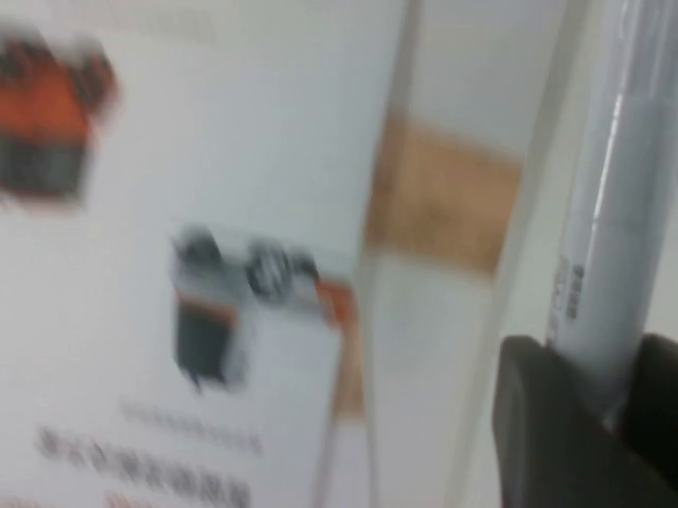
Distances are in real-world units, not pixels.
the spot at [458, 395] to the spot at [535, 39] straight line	140 mm
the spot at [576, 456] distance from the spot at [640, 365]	38 mm
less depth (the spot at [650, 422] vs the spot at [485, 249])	the spot at [650, 422]
